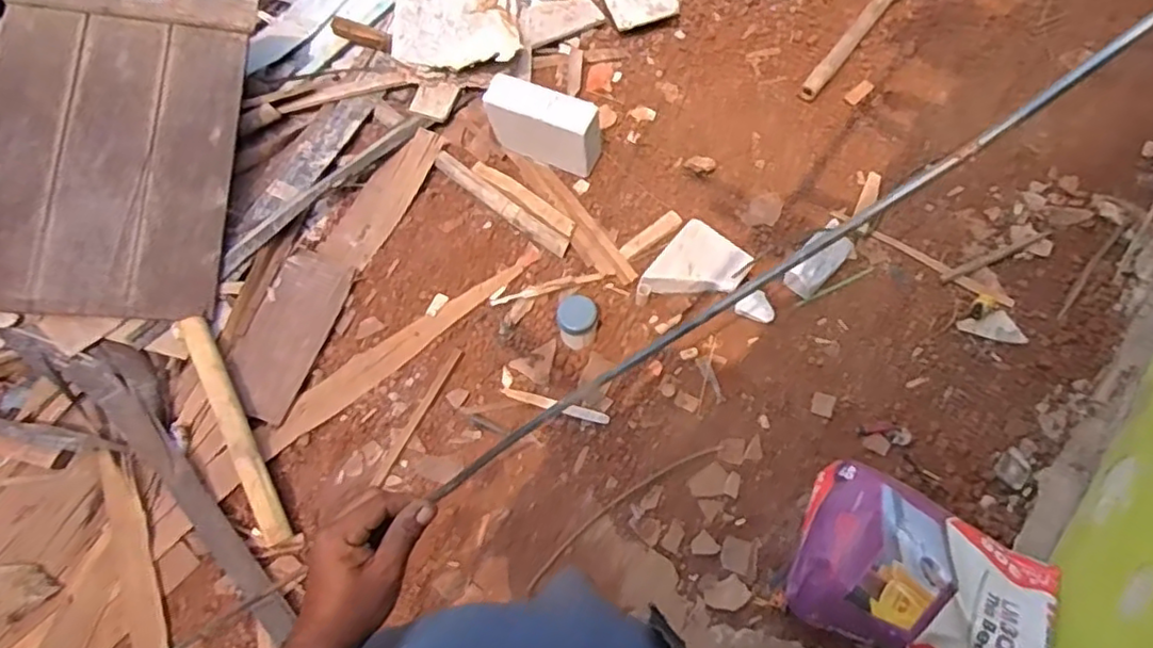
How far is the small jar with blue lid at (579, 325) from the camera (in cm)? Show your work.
Endpoints: (577, 294), (577, 350)
Real size: about 13.5 cm
Apparent size = 350 - 294 = 56 px
Focal length: about 670 px
Distance = focal length * real size / apparent size = 670 * 13.5 / 56 = 161.5 cm
